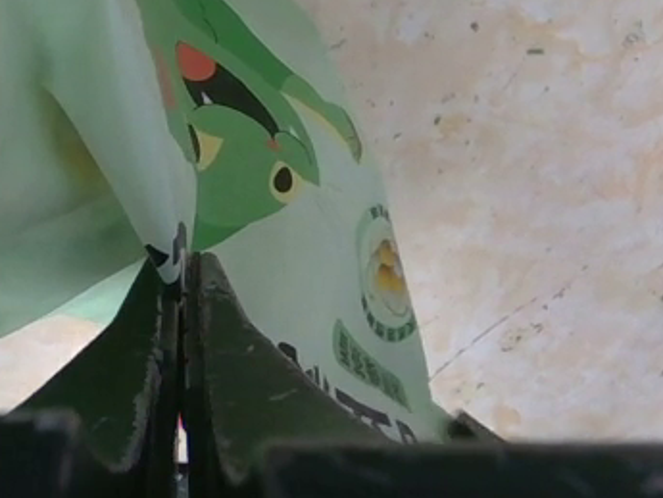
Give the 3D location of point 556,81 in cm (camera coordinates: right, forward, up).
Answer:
(9.5, 37.4, 7.3)

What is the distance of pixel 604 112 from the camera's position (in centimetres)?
39.7

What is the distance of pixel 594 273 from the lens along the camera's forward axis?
46.4 centimetres

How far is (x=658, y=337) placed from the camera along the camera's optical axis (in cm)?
52.3

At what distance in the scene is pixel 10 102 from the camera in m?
0.132

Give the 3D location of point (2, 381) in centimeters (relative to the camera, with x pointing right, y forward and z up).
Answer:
(-14.4, 35.2, -5.9)

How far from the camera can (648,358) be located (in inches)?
20.96

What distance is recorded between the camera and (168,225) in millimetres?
133

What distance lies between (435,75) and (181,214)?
0.226m

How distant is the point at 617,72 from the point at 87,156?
299 mm

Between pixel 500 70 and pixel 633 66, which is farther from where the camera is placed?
pixel 633 66

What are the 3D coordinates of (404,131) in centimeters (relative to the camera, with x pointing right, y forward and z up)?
(2.9, 35.7, 5.0)

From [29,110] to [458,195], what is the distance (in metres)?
0.279

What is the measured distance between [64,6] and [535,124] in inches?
11.28

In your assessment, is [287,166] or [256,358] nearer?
[256,358]

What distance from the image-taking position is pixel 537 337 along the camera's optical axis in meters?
0.479

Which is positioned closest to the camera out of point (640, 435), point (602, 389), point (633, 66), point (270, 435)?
point (270, 435)

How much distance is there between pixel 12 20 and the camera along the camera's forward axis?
0.129m

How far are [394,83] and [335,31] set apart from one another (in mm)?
38

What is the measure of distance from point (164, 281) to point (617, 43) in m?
0.303

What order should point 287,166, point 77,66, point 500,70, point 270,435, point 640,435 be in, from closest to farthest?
point 270,435 < point 77,66 < point 287,166 < point 500,70 < point 640,435

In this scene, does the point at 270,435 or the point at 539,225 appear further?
the point at 539,225

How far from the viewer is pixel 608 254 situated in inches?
18.09
